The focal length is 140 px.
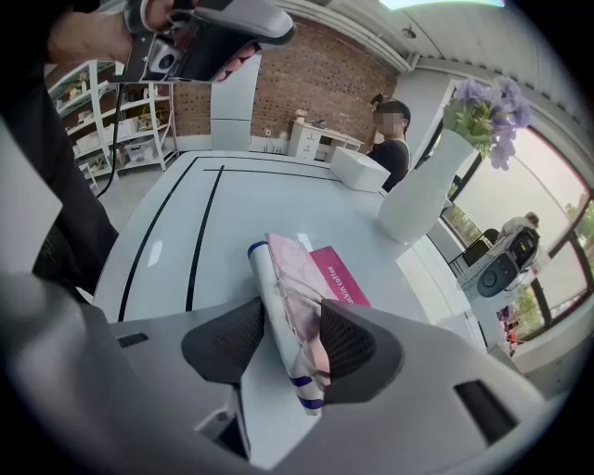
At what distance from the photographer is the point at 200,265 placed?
129mm

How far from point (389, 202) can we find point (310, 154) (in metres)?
2.263

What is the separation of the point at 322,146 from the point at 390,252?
2.872 m

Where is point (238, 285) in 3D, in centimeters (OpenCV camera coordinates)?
(-5.3, 5.2, 12.7)

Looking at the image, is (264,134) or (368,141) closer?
(264,134)

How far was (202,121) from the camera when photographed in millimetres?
1662

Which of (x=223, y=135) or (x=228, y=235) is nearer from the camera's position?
(x=228, y=235)

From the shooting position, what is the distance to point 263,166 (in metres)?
0.306

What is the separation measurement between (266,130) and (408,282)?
2.725 m

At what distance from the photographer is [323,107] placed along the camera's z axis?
6.460 feet

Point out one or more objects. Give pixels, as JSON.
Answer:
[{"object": "flat magenta packet", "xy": [342, 279]}, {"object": "crumpled pink-and-white wrapper", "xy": [286, 279]}]

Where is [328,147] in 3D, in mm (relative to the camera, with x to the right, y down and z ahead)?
(687, -1687, 2503)

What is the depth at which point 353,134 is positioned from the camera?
2.464m

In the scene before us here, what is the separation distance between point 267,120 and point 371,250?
2.650 metres

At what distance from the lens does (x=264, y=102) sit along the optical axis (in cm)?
173.7

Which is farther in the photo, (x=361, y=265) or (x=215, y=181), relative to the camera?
(x=215, y=181)

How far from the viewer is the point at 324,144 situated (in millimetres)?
2446

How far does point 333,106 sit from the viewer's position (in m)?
1.976
